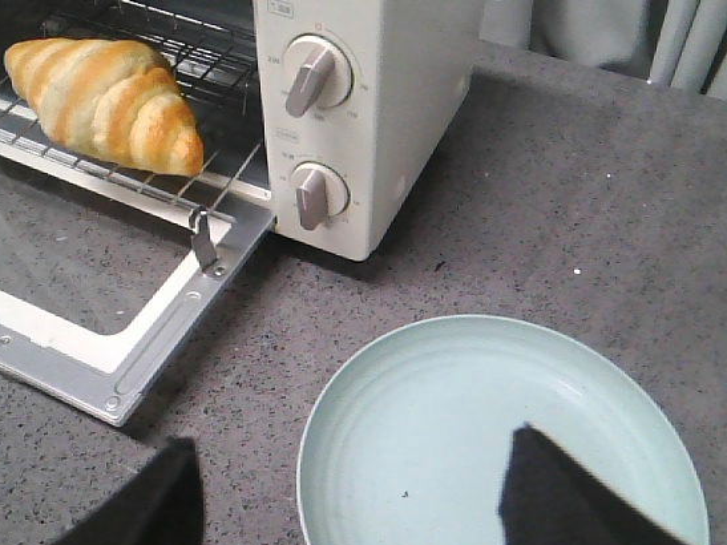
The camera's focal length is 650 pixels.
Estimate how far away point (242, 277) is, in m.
0.429
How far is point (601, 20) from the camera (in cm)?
61.1
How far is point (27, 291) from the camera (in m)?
0.414
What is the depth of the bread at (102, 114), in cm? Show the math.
True span ~ 6.6 cm
Edges: (94, 155), (117, 41)
Span in pixels = sqrt((117 - 94)**2 + (155 - 41)**2) = 116 px
Depth = focal length * true span / span in pixels = 650 * 6.6 / 116 = 37.0 cm
